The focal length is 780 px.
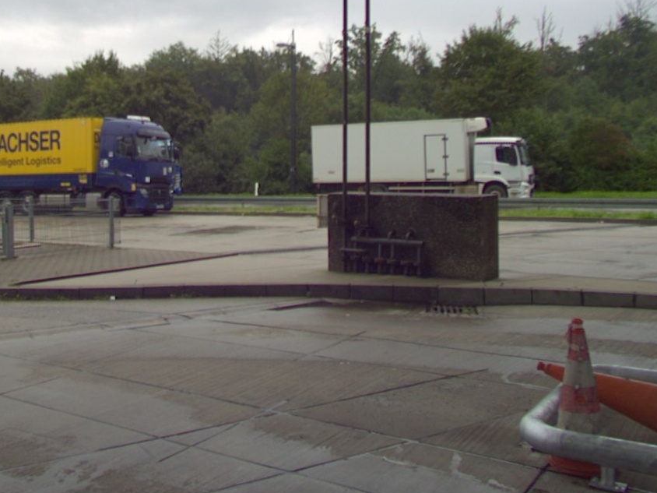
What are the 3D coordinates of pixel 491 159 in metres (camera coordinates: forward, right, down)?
(36.83, 7.14, -3.87)

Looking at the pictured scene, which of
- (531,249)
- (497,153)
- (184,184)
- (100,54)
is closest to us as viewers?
(531,249)

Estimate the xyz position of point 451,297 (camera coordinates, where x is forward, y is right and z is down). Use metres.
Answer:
(9.60, 1.38, 0.56)

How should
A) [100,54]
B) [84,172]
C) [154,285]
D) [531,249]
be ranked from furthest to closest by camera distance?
[100,54]
[84,172]
[531,249]
[154,285]

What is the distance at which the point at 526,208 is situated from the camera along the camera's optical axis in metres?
29.9

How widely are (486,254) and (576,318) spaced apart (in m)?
1.67

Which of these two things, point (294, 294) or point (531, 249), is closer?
point (294, 294)

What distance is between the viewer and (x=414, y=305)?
965 cm

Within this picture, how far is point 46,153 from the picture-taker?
31.1 m

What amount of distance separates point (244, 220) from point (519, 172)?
13.6 metres

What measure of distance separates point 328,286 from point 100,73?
47740mm

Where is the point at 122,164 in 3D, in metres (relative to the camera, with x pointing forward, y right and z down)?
(29.68, -8.07, -3.07)

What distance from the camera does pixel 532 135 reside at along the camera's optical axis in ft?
141

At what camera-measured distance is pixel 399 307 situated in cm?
966

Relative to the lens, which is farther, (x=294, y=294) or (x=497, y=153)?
(x=497, y=153)

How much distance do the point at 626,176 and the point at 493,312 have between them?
123 feet

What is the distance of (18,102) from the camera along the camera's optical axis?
55880mm

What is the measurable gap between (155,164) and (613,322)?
23.9 m

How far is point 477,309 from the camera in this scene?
9.46 meters

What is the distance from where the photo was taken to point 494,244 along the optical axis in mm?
10365

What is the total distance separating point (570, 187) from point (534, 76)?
6092 mm

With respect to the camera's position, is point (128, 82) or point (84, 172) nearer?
point (84, 172)

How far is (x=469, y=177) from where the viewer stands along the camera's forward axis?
37511mm
